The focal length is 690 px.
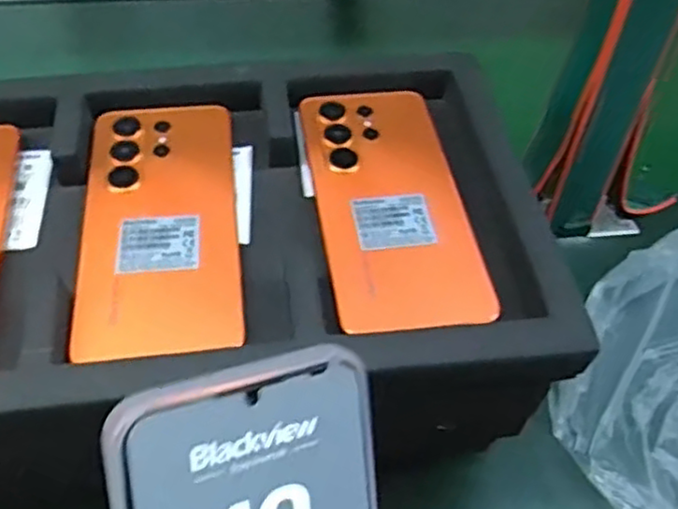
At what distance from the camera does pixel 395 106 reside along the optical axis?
0.418 m

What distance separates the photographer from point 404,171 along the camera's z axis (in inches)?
15.07

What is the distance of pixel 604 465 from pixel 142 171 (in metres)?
0.323

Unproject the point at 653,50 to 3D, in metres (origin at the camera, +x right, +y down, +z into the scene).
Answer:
(0.198, -0.129, 0.438)

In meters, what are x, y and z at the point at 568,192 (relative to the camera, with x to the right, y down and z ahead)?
(0.173, -0.047, 0.523)

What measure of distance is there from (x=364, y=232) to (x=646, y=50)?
230mm

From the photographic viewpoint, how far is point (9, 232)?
0.361 metres

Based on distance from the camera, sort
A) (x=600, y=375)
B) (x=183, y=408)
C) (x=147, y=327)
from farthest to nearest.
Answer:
1. (x=600, y=375)
2. (x=147, y=327)
3. (x=183, y=408)

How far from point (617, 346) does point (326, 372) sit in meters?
0.339

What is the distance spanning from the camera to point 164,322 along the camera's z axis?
32.0 centimetres

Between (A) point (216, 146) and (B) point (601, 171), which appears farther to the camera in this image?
(B) point (601, 171)

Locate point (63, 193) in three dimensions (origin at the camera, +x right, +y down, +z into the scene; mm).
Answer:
(-151, -34, 380)

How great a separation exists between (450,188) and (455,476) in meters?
0.174

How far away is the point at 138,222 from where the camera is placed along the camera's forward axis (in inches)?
14.05

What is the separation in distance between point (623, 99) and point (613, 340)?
0.166m

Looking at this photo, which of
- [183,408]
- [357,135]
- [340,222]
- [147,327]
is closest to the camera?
[183,408]

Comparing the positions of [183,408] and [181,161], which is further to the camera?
[181,161]

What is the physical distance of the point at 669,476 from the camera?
1.406 feet

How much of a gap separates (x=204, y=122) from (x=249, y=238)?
0.085m

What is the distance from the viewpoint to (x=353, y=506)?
8.78 inches

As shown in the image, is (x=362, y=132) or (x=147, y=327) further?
(x=362, y=132)

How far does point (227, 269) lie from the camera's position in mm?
340

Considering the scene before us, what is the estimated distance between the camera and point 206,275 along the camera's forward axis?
33.7 centimetres
